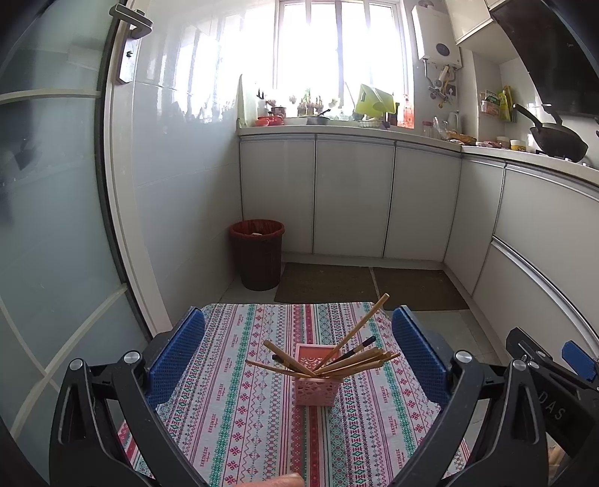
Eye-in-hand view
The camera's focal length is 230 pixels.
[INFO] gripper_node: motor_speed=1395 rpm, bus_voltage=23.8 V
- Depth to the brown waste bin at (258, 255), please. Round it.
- 40 inches.
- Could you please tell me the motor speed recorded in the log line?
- 1395 rpm
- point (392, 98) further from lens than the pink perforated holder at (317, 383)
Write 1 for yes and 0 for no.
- 1
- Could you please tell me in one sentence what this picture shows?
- It shows a kitchen seen from a gripper, with a pink holder of wooden and black sticks or utensils on a patterned cloth in the foreground.
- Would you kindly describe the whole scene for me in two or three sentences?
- A gripper with two blue-padded jaws faces a cloth-covered surface, where a pink holder contains long wooden and dark sticks or utensils. Behind it is a kitchen with pale cabinets, a waste bin and dark mats on the floor. A bright window is above the counter, with a dark pan on the right and a frosted glass door on the left.
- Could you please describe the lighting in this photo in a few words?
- Bright backlight from an overexposed window.
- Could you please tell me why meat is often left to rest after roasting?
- Resting lets the juices settle and thicken, so less liquid runs out when the meat is carved.
